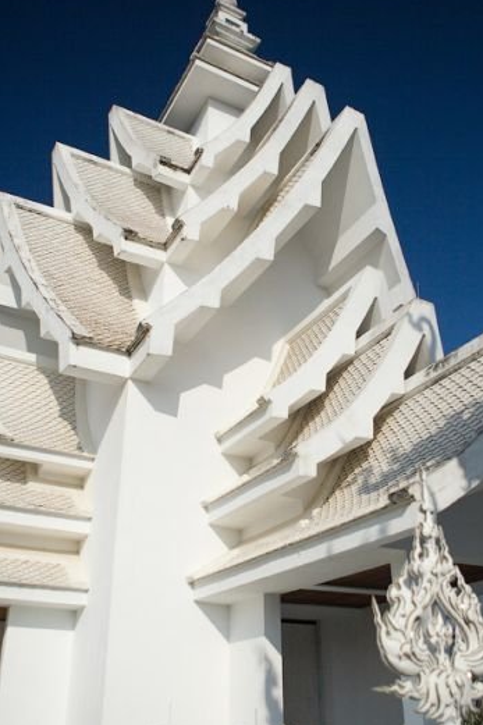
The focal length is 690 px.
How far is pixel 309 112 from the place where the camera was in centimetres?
1159

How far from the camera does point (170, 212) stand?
1220cm

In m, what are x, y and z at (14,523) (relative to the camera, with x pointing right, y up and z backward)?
(-2.92, -2.08, -8.95)

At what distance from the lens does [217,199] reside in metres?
10.1

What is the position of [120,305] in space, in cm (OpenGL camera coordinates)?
(-182, 86, -1053)

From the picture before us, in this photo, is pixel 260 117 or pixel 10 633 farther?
pixel 260 117

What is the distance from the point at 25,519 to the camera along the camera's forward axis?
9017 mm

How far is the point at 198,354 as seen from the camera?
10.2 m

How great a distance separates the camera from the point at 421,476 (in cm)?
393

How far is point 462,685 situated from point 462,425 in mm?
2822

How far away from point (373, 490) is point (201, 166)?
6885 millimetres

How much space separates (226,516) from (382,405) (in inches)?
106

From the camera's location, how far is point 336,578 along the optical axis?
7.26 meters

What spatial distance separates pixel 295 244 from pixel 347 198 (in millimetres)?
1257

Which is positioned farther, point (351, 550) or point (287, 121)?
point (287, 121)

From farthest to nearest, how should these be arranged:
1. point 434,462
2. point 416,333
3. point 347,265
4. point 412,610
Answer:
point 347,265
point 416,333
point 434,462
point 412,610

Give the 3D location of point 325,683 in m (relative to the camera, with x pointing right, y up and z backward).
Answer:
(1.11, -4.27, -9.07)

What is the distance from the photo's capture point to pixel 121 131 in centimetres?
1266

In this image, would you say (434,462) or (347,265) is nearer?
(434,462)

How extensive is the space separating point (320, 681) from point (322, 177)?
704 cm

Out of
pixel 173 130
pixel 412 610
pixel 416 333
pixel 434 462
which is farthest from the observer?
pixel 173 130

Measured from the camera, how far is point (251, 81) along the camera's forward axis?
1426cm

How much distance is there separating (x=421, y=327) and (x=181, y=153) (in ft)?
22.9
